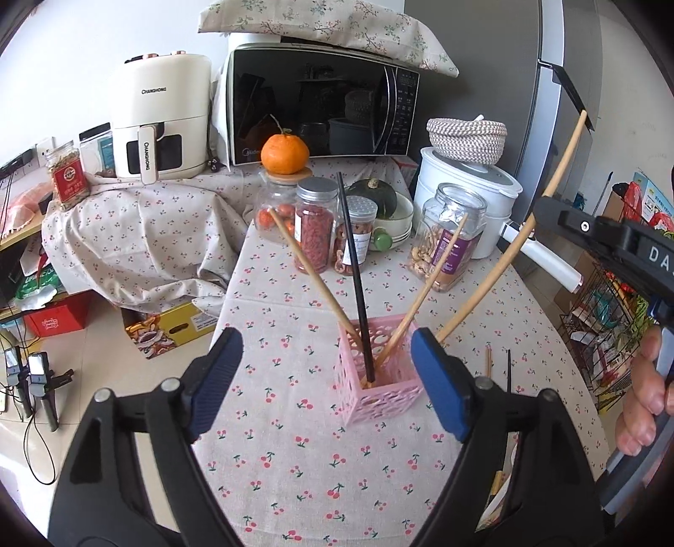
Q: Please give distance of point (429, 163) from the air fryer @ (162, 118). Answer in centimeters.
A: 53.6 cm.
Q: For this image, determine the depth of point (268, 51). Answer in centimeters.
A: 34.7 cm.
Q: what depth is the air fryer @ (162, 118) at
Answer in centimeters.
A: 37.7 cm.
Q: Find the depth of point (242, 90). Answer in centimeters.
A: 37.9 cm.
